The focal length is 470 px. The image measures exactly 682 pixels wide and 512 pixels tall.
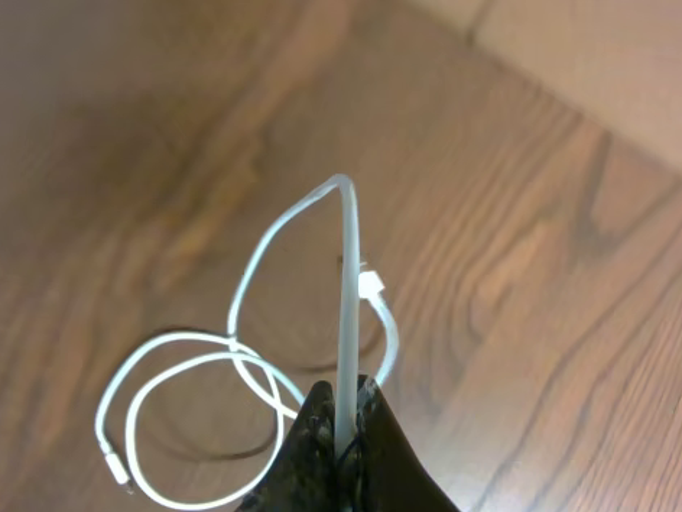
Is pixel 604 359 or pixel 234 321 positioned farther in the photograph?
pixel 604 359

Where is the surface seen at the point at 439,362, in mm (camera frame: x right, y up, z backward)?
(62, -67, -295)

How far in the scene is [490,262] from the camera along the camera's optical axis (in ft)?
1.028

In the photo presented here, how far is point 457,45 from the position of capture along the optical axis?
0.349m

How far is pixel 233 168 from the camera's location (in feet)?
1.013

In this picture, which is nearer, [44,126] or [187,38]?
[44,126]

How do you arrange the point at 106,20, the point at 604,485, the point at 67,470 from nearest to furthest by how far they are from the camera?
the point at 67,470 < the point at 604,485 < the point at 106,20

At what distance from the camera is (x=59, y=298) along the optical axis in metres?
0.279

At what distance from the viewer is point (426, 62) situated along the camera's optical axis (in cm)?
34.2

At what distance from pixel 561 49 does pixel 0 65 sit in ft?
1.243

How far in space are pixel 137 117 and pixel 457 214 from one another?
0.735 feet

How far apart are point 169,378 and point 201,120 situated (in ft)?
0.552

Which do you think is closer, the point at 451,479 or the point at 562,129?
the point at 451,479

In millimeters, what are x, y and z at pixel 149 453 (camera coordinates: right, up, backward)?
(-110, -113, -265)

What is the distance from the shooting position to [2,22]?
0.316 m

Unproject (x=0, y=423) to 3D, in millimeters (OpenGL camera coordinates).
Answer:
(-194, -95, -261)

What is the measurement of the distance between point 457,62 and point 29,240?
315 mm

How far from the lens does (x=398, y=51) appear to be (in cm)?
34.2

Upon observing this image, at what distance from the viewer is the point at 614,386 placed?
0.998ft

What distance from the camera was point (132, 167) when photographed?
0.990 ft

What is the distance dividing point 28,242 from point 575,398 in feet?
1.175

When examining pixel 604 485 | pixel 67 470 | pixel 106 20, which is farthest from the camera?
pixel 106 20

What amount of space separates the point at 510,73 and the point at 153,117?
0.845ft
